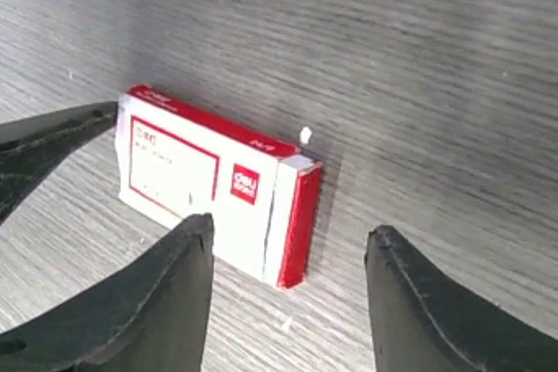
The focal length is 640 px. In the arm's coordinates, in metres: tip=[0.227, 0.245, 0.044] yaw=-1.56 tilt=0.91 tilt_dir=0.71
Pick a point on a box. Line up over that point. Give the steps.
Box: pixel (190, 160)
Where the gripper would land: (359, 208)
Offset right in the image ≈ -0.052 m
Offset up in the image ≈ 0.008 m
Image right, in the arm's axes = (cos(yaw), sin(yaw)) = (cos(-1.56), sin(-1.56)) = (0.011, -1.000)
Image up, in the arm's axes = (-sin(yaw), cos(yaw)) = (1.000, 0.011)
Move = offset right · image right + offset up · image up = -0.052 · (0.011, -1.000) + 0.008 · (1.000, 0.011) = (0.007, 0.052) m
New position = tip + move = (0.227, 0.245) + (0.007, 0.052) = (0.234, 0.297) m
Distance to move = √(0.007² + 0.052²) = 0.052 m
Lined up already (within 0.02 m)? 0.052 ≥ 0.02, so no
